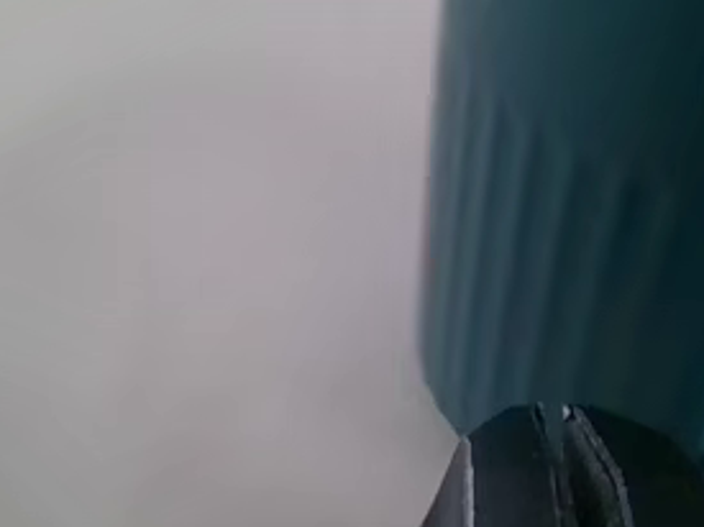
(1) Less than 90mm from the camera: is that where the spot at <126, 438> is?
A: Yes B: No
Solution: B
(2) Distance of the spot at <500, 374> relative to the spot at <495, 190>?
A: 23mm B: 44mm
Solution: A
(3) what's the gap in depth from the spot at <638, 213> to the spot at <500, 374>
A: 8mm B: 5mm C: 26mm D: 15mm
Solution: C
